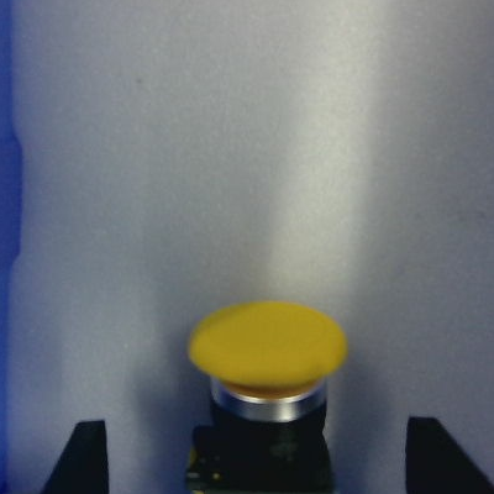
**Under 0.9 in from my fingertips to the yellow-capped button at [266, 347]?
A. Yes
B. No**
B

